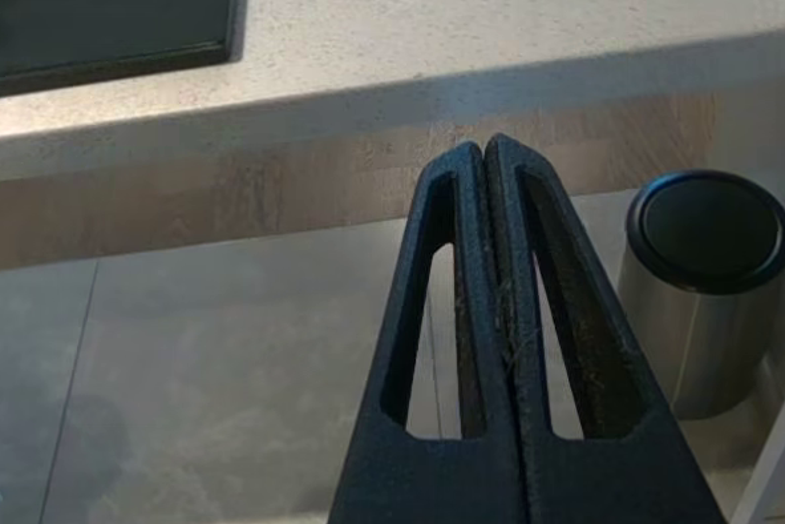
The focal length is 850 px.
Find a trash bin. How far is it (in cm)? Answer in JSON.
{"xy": [705, 221], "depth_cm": 107.2}
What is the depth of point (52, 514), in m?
1.24
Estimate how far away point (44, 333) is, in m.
1.45
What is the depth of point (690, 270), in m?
1.03
